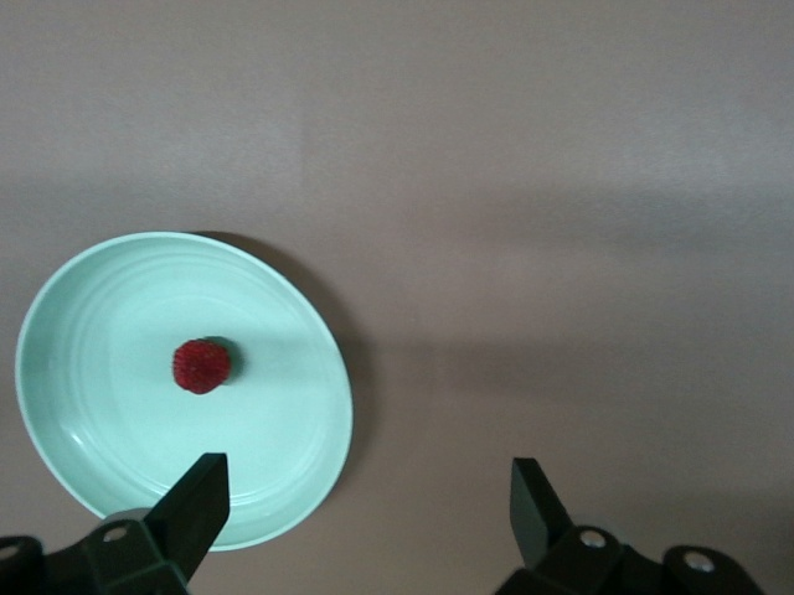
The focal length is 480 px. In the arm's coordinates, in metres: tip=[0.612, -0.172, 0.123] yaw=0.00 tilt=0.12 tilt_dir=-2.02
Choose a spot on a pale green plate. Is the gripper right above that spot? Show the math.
Pale green plate: at (73, 322)
Where the gripper would land: (394, 364)
Offset right in the picture: about -0.191 m
Offset up in the picture: about 0.030 m
Picture right, in the arm's axes = (cos(yaw), sin(yaw)) = (cos(0.00), sin(0.00)) = (1.000, 0.000)
Picture up, in the arm's axes = (-sin(yaw), cos(yaw)) = (0.000, 1.000)
Move = offset right * picture right + offset up * picture up = -0.191 * (1.000, 0.000) + 0.030 * (0.000, 1.000) = (-0.191, 0.030) m
New position = tip + move = (0.612, -0.172) + (-0.191, 0.030) = (0.421, -0.142) m
Length of the move = sqrt((-0.191)^2 + 0.030^2) = 0.193 m
Lined up (within 0.02 m)? 0.193 >= 0.02, so no
